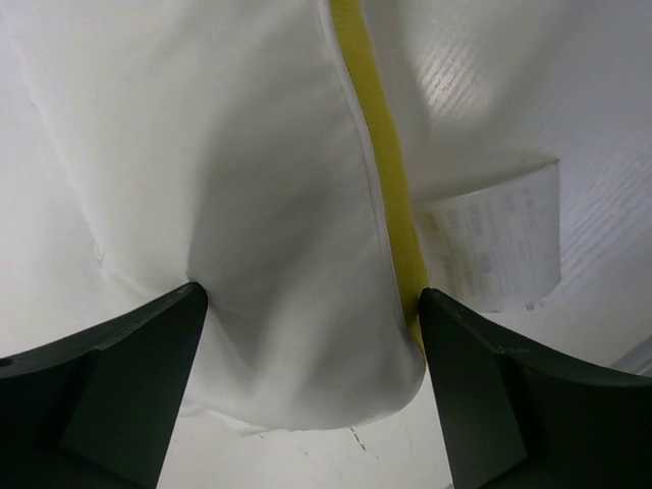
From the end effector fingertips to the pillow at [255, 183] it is 44 millimetres.
